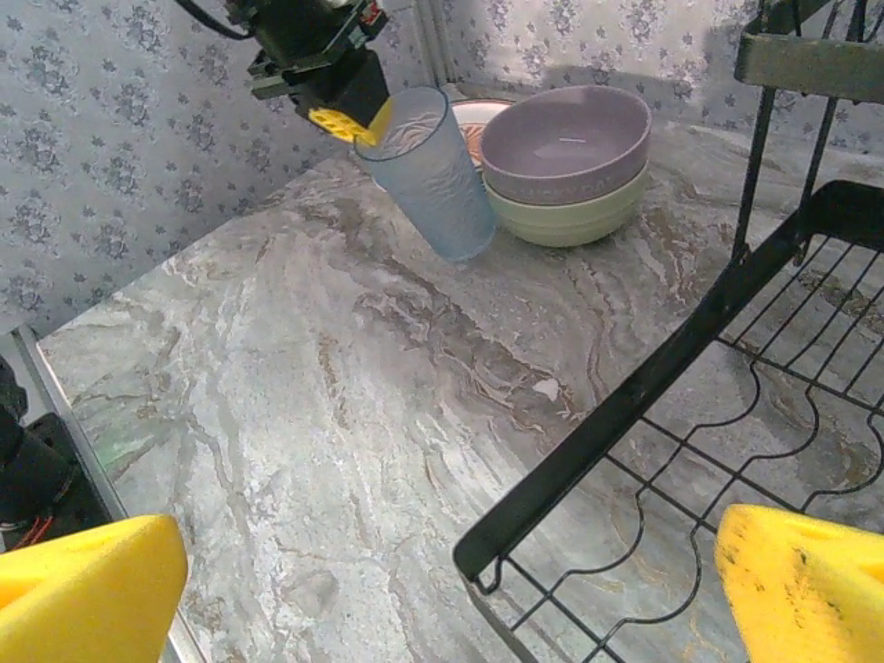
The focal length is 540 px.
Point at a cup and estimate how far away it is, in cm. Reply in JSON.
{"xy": [421, 165], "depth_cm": 42.7}
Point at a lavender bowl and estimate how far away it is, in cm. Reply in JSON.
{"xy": [567, 145], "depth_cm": 54.5}
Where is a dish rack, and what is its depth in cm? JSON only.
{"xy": [587, 565], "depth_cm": 32.4}
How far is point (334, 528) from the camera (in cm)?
37.9
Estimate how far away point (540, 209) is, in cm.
46.8
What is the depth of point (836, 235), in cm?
42.8
